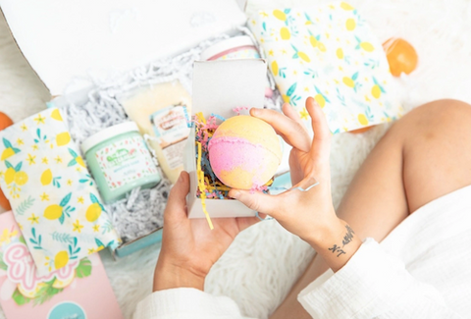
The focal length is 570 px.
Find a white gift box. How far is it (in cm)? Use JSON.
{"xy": [222, 102], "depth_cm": 54.1}
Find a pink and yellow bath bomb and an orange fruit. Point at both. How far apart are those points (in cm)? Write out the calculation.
Pink and yellow bath bomb: at (244, 152), depth ≈ 48.1 cm
Orange fruit: at (400, 56), depth ≈ 85.5 cm
Offset across the image ≈ 28.4 cm
Depth offset = 85.5 - 48.1 = 37.4 cm
Total distance = sqrt(offset across the image^2 + depth offset^2) = sqrt(28.4^2 + 37.4^2) = 47.0 cm
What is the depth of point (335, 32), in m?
0.82
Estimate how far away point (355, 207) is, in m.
0.68
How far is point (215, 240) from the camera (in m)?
0.62
